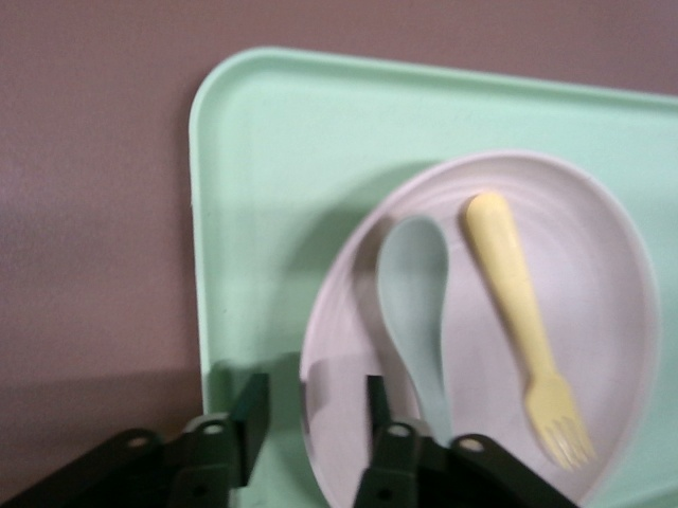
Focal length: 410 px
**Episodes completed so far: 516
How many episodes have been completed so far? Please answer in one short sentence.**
A total of 516 episodes have been completed so far.

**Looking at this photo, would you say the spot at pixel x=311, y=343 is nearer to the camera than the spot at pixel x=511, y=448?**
yes

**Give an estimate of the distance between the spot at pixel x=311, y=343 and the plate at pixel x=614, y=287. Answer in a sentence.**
The spot at pixel x=311, y=343 and the plate at pixel x=614, y=287 are 7.2 inches apart.

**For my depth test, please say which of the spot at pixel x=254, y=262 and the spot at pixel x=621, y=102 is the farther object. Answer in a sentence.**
Between the spot at pixel x=254, y=262 and the spot at pixel x=621, y=102, the one lying at greater depth is the spot at pixel x=621, y=102.

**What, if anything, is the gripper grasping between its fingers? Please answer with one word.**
Nothing

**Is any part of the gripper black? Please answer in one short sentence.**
Yes, the visible fingers of the gripper are black.

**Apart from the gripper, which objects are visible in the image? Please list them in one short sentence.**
The image shows a light green tray, a pale pink plate, a grey-blue spoon and a yellow fork on a brown surface.

